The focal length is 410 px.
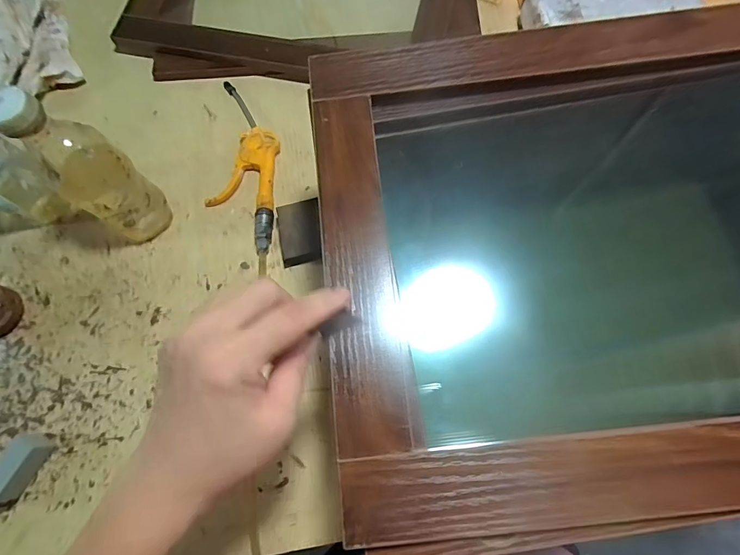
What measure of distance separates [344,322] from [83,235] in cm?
45.1

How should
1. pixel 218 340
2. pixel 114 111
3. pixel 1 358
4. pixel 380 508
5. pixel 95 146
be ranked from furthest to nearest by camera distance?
1. pixel 114 111
2. pixel 1 358
3. pixel 95 146
4. pixel 380 508
5. pixel 218 340

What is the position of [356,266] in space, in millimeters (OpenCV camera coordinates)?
(-9, -7, 277)

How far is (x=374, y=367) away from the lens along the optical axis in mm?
258

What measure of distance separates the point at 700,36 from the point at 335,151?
0.300 metres

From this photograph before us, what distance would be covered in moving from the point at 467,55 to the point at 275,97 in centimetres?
34.6

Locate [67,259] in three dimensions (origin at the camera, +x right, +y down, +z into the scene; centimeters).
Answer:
(-38.4, -2.2, 52.5)

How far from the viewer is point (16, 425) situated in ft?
1.520

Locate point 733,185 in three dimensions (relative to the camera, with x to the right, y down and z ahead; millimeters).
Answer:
(368, -93, 419)

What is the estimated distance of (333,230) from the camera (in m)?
0.286

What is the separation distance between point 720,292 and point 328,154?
44.0cm

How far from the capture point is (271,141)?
559 mm

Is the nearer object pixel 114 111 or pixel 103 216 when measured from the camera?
pixel 103 216

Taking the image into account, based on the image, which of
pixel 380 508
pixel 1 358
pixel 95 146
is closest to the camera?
pixel 380 508

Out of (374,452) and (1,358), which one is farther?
(1,358)

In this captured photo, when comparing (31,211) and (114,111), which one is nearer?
(31,211)

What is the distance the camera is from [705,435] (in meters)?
0.237

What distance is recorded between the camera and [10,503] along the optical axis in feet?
1.412

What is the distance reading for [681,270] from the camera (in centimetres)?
47.4

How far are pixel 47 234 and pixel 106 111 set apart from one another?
0.626 feet

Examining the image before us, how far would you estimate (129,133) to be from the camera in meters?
0.574

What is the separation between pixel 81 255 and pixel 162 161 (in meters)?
0.160

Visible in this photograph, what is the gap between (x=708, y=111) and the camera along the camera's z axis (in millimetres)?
425
